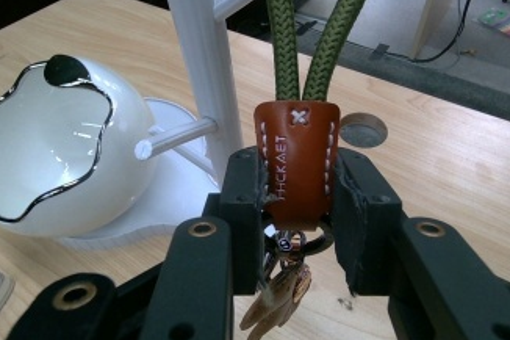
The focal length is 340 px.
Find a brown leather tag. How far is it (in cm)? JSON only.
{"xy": [298, 124], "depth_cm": 8.7}
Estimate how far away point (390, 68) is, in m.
1.492
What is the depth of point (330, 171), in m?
0.092
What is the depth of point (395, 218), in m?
0.073
